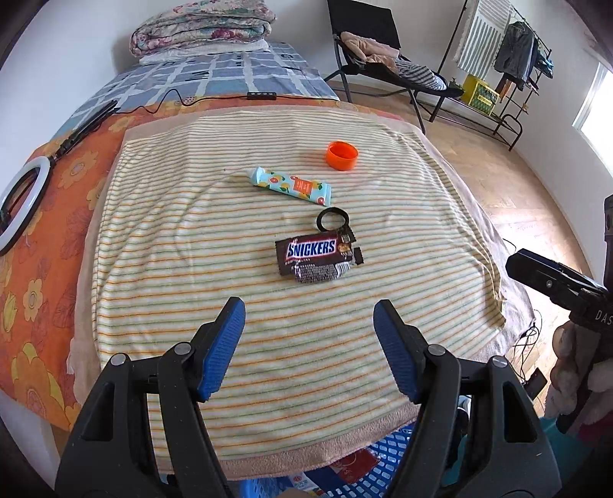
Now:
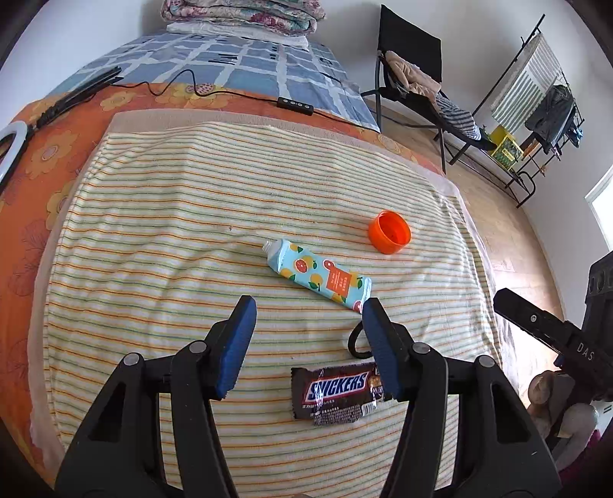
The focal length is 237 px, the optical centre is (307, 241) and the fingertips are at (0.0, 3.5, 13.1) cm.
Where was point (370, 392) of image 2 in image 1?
[341, 255]
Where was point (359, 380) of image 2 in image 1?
[329, 246]
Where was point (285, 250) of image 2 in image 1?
[261, 172]
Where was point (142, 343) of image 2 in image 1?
[171, 241]
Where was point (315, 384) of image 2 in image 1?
[291, 245]
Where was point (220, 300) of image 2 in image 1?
[223, 207]
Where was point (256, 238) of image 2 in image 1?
[242, 172]
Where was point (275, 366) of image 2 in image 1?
[263, 242]
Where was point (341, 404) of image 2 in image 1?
[317, 262]
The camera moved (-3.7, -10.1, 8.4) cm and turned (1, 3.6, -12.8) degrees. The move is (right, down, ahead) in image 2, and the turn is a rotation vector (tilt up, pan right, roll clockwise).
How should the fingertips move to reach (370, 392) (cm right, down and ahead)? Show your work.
In image 1: (341, 255)
Lens distortion: too large to triangulate
Estimated depth: about 16.2 cm
Right of the camera: about 5.2 cm
Down from the camera: about 12.4 cm
From the fingertips = (right, down, depth) - fingertips = (5.2, 12.4, 16.2) - (0.0, 3.5, 13.1) = (5.2, 8.9, 3.1) cm
Between the fingers? no
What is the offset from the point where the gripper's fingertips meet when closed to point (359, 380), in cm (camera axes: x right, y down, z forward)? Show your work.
In image 1: (329, 246)
Lens distortion: too large to triangulate
Estimated depth: about 16.4 cm
Right of the camera: about 4.2 cm
Down from the camera: about 11.2 cm
From the fingertips = (right, down, depth) - fingertips = (4.2, 11.2, 16.4) - (0.0, 3.5, 13.1) = (4.2, 7.7, 3.3) cm
Between the fingers? no
